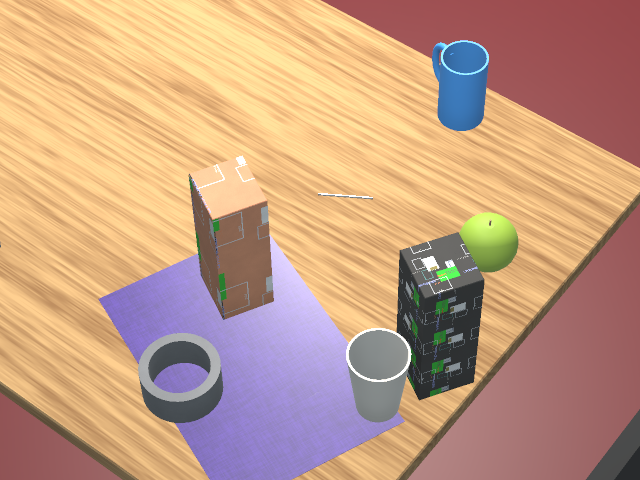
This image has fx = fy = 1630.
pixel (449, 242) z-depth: 1.88 m.
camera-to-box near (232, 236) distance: 1.95 m.
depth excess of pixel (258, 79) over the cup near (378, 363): 0.36 m.
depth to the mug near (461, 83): 2.19 m.
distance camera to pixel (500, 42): 3.39 m.
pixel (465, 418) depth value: 2.83 m.
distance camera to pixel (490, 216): 2.08 m.
